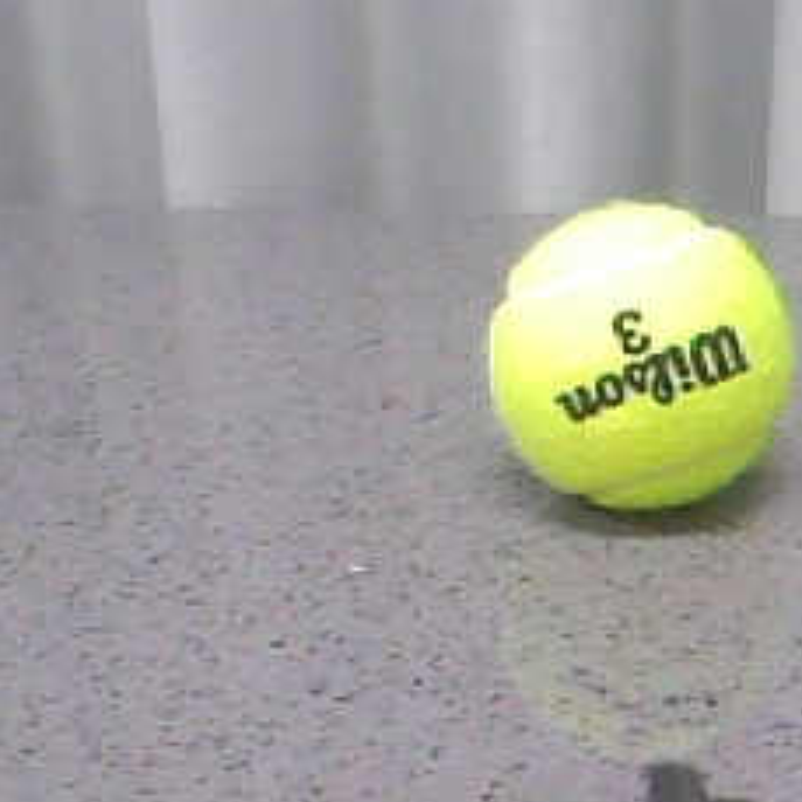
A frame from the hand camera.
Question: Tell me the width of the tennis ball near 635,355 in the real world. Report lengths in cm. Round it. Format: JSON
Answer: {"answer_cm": 6}

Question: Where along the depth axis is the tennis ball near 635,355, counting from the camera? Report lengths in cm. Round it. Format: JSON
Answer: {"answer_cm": 34}

